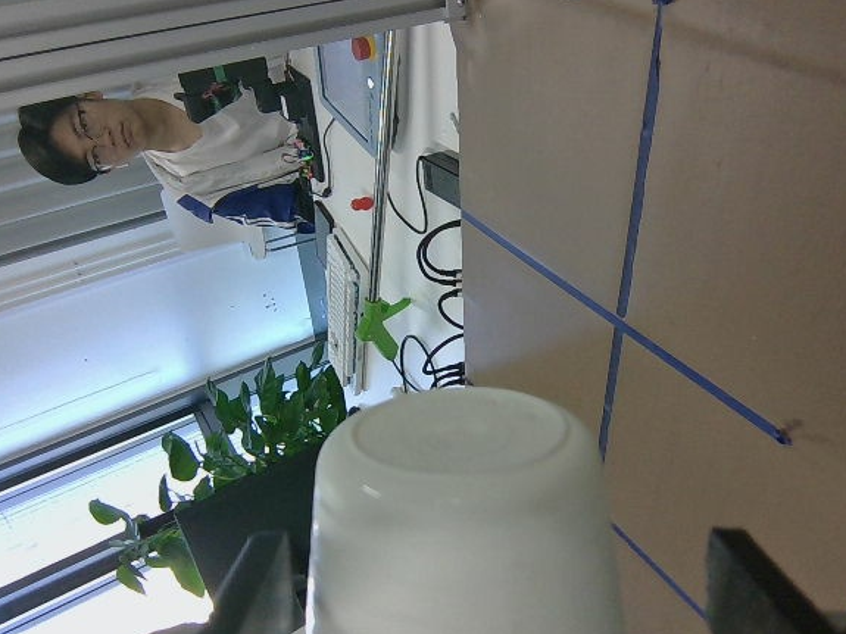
Input: Does the cup at 462,537 lie closer than 0.91in to the tips of the claw?
Output: No
